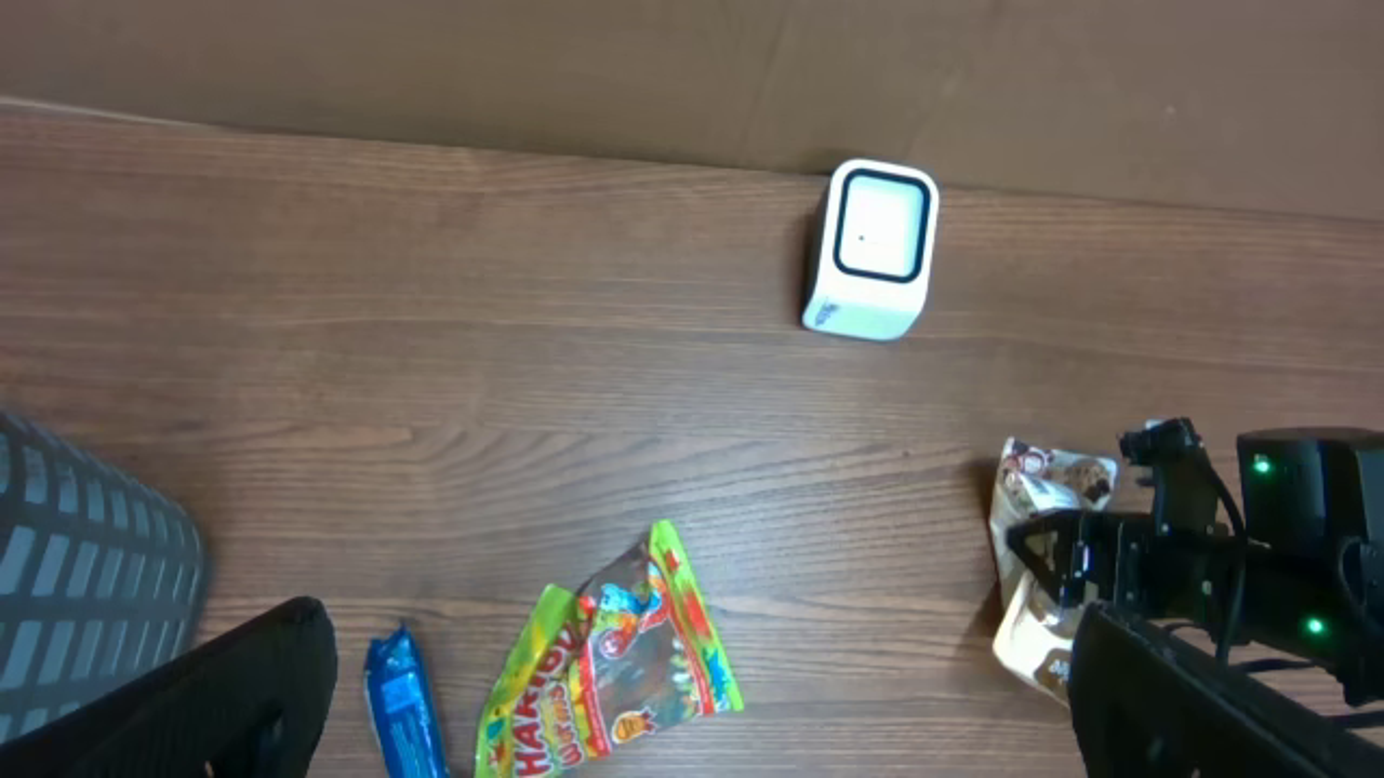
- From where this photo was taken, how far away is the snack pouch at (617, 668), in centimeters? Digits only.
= 44.4
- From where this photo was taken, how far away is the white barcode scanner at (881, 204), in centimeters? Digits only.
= 55.1
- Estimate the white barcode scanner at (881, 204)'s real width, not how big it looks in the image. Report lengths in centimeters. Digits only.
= 9.4
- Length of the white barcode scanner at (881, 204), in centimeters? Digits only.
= 13.8
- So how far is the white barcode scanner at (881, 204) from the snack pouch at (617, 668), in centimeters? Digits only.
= 39.2
